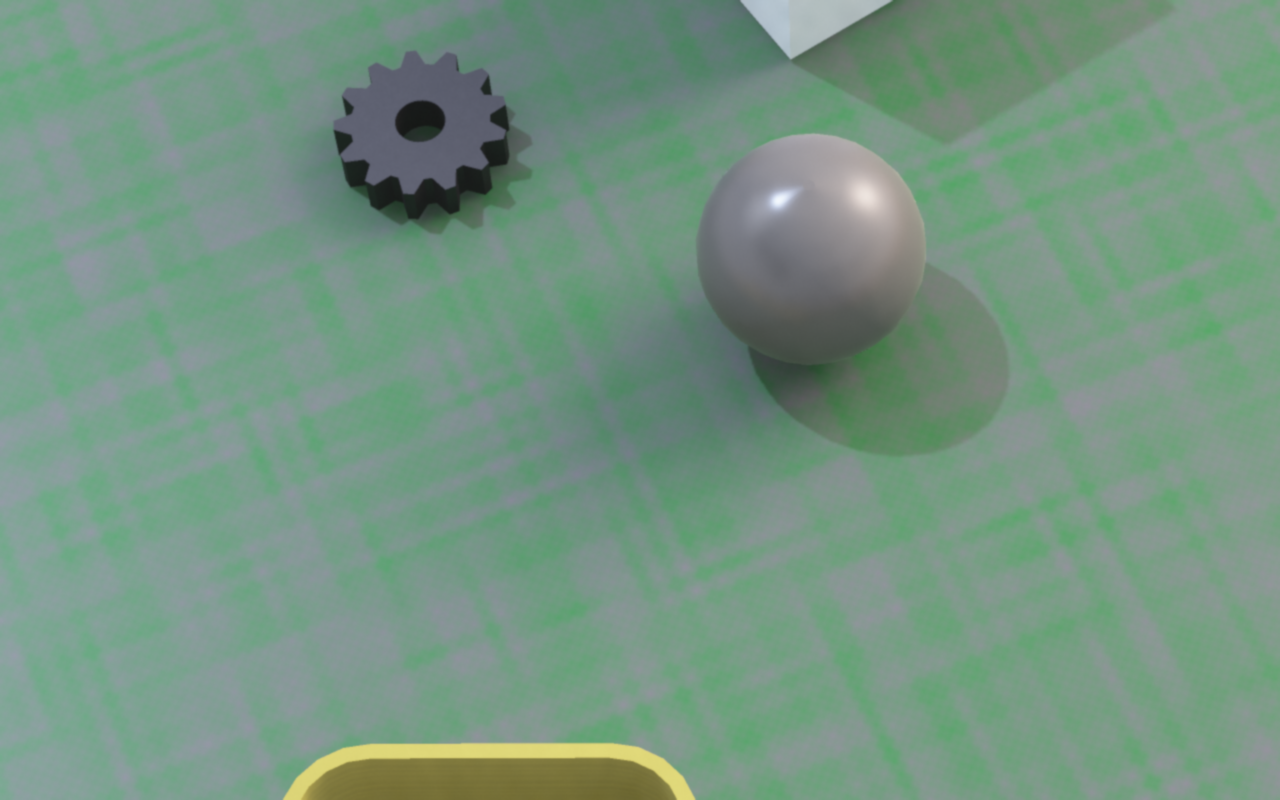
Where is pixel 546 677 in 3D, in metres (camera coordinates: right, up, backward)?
(-0.017, -0.050, -0.703)

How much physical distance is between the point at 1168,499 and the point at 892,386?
56 millimetres

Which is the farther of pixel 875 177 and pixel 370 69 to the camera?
pixel 370 69

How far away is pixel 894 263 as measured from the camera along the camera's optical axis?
706 mm

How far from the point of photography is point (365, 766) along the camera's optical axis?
669 mm

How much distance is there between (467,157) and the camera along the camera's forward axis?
751mm

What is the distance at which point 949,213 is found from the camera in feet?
2.457

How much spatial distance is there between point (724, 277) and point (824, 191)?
0.024 metres

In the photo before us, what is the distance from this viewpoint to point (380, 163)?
0.751 m

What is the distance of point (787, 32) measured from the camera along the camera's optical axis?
0.762 meters

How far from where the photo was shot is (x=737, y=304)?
709 millimetres

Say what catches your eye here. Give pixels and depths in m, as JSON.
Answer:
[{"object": "gear", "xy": [434, 159], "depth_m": 0.751}]

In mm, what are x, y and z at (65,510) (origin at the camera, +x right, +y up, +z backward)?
(-108, -21, -726)

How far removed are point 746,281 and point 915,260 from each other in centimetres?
3.2

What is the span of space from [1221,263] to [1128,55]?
0.051 m

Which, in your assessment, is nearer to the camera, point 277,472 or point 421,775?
point 421,775

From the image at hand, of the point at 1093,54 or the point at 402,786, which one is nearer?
the point at 402,786

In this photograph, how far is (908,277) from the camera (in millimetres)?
710
